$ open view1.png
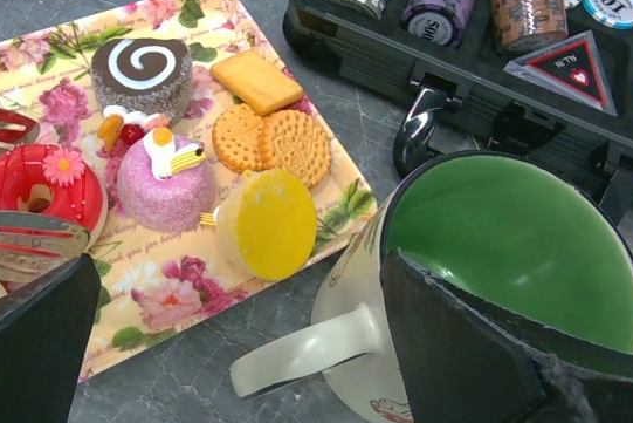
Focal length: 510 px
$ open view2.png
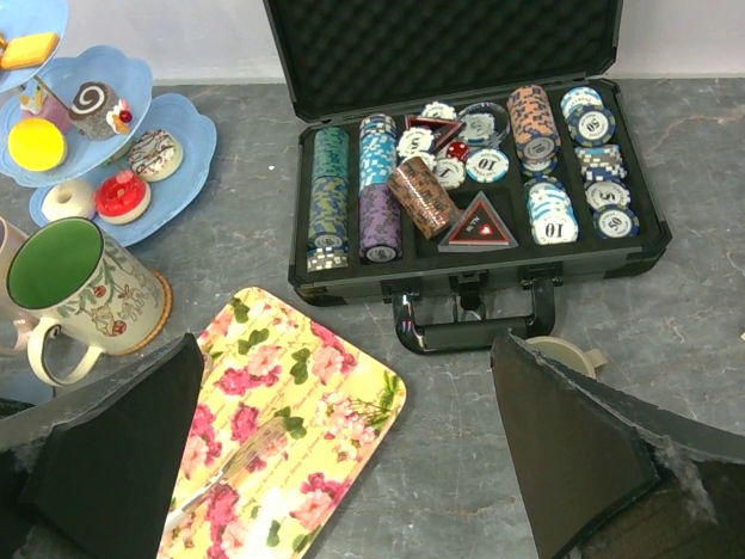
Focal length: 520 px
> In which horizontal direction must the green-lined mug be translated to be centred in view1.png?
left
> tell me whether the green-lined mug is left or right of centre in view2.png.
left
